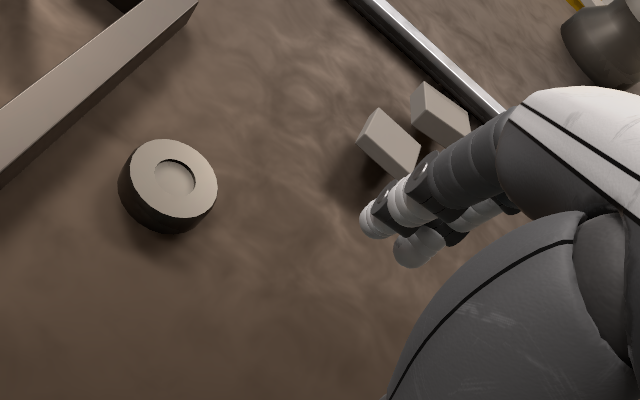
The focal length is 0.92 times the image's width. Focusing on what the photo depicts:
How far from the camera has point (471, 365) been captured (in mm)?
85

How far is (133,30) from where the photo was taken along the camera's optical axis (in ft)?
1.74

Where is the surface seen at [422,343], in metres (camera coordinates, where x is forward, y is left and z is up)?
(0.093, -0.016, -0.023)

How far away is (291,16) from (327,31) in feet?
0.18

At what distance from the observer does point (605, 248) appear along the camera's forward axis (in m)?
0.08

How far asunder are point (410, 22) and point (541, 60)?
40.9 cm

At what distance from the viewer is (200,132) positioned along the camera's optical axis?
563 millimetres

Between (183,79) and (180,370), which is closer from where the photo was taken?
(180,370)

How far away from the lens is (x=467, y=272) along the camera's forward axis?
0.298 ft

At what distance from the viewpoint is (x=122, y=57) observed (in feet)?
1.67

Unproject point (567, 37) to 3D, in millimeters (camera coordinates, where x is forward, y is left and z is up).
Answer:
(1244, -522, 343)

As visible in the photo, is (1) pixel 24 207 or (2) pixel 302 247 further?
(2) pixel 302 247

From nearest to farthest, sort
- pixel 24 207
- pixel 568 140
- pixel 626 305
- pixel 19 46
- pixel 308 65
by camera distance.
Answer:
1. pixel 626 305
2. pixel 568 140
3. pixel 24 207
4. pixel 19 46
5. pixel 308 65

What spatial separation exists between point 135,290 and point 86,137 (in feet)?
0.46

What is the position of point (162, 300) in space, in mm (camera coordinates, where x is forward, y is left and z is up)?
(458, 122, -78)

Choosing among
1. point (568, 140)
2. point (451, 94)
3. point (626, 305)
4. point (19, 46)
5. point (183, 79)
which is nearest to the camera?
point (626, 305)

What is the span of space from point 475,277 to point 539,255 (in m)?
0.01

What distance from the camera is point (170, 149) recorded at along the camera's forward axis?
0.50 metres

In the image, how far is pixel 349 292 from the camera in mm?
569

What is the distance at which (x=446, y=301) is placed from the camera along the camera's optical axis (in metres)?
0.09

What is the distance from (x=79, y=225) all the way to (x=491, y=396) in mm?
421

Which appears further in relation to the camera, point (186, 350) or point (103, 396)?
point (186, 350)

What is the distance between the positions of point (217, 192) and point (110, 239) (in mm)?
98
